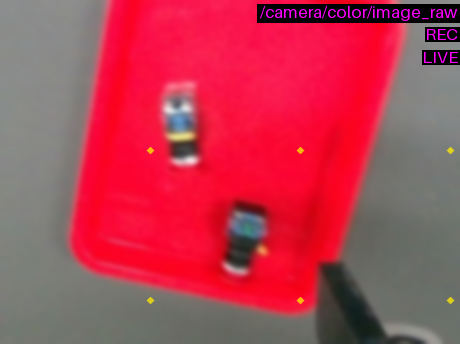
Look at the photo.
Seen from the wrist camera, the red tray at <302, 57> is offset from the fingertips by twelve centimetres to the right.
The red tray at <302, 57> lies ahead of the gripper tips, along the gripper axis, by thirty-seven centimetres.
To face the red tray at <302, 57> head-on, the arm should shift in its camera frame up.
